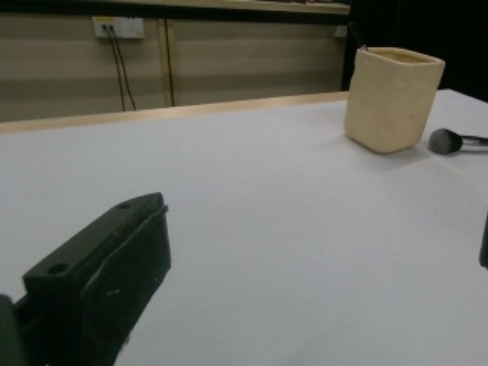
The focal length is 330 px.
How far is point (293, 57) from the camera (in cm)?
172.1
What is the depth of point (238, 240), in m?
0.251
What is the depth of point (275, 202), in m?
0.298
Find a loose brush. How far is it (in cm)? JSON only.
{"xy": [484, 142], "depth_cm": 42.6}
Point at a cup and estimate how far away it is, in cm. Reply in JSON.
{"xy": [391, 96], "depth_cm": 35.7}
